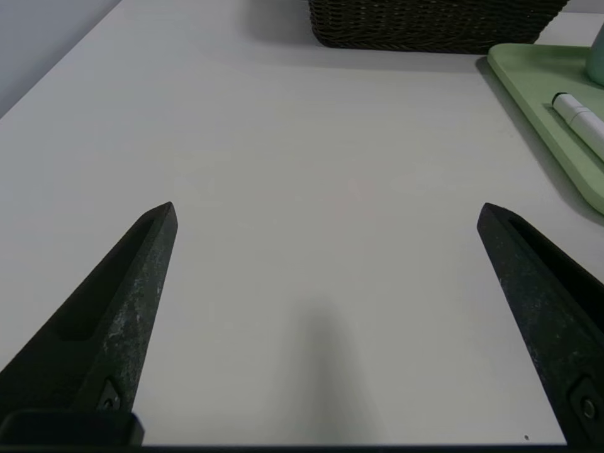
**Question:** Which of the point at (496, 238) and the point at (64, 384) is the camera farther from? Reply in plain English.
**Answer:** Farther: the point at (496, 238)

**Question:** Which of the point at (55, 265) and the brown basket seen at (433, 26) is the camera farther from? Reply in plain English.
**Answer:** Farther: the brown basket seen at (433, 26)

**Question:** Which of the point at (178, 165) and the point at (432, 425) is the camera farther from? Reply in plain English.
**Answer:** Farther: the point at (178, 165)

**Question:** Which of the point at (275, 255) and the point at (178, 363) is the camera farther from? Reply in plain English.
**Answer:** Farther: the point at (275, 255)

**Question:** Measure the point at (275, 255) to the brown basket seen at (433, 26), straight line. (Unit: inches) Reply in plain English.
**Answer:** My estimate is 12.6 in.

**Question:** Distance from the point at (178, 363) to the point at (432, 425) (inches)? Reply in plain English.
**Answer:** ~4.5 in

